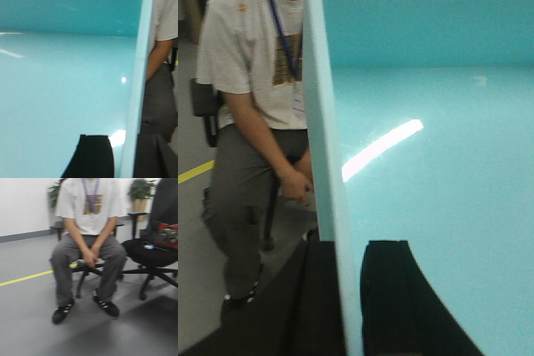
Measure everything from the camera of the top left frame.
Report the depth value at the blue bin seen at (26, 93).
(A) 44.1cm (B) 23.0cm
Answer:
(B) 23.0cm
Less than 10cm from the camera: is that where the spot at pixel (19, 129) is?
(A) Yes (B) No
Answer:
(B) No
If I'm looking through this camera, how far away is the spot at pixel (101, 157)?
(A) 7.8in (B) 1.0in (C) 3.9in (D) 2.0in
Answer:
(C) 3.9in
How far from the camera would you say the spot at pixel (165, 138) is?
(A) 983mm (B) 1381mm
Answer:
(A) 983mm
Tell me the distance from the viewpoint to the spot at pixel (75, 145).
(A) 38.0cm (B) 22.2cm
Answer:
(B) 22.2cm
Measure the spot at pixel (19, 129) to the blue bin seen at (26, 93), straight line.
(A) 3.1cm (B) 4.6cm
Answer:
(A) 3.1cm
